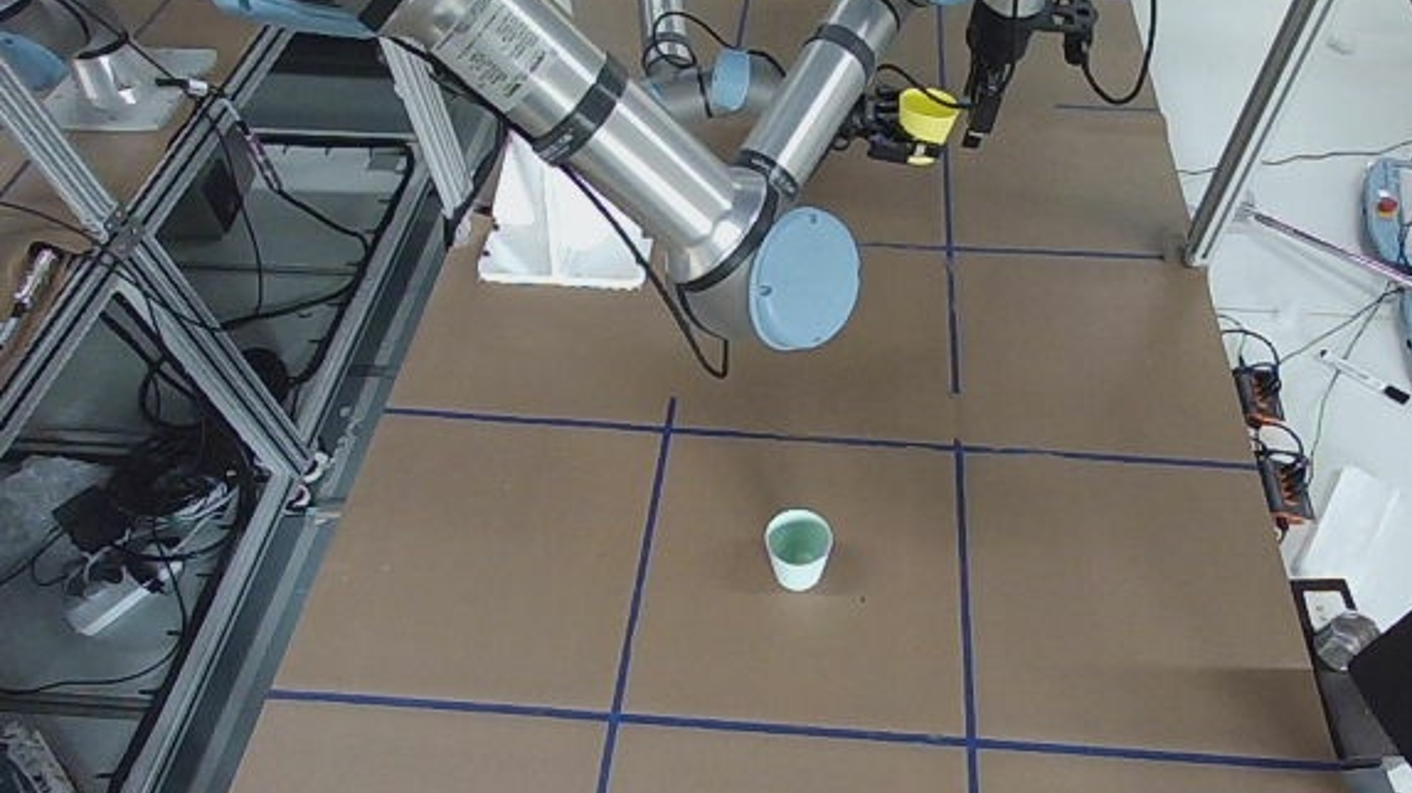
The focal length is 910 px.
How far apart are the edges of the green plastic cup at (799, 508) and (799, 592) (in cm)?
10.2
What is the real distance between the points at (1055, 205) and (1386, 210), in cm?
62.9
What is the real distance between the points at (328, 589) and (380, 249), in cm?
166.3
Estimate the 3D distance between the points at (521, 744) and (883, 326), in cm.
76.8
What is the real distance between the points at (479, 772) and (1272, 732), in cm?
87.4
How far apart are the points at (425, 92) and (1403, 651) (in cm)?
138.3
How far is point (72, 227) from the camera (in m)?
1.500
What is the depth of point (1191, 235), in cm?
141.5
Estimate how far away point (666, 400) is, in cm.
128.4
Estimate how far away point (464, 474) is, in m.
1.212
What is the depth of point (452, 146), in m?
1.367
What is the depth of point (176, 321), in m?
1.684
